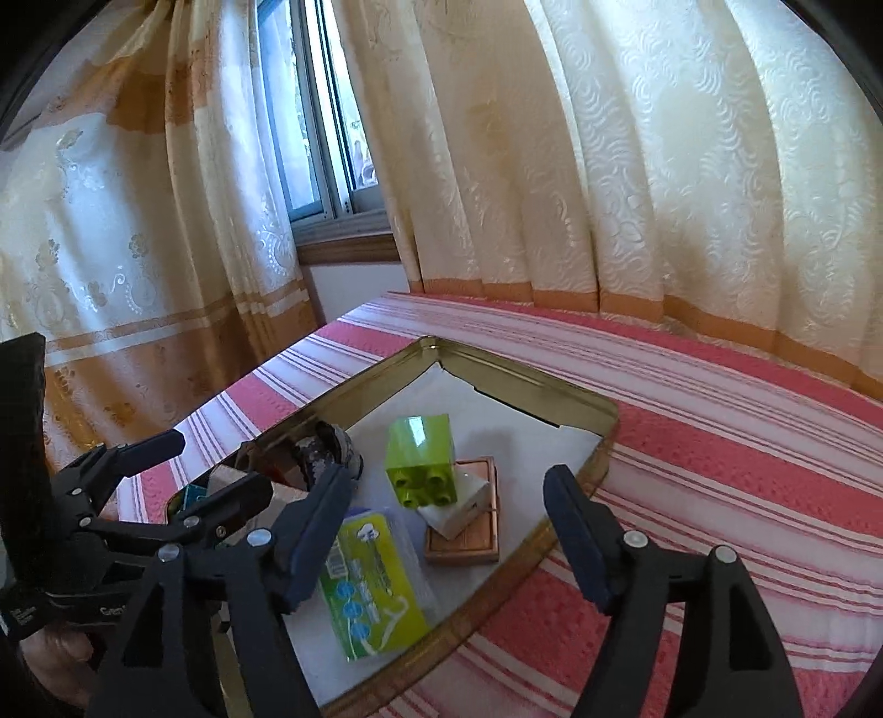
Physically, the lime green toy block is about 0.047 m in length.
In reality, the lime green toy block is 0.033 m wide.
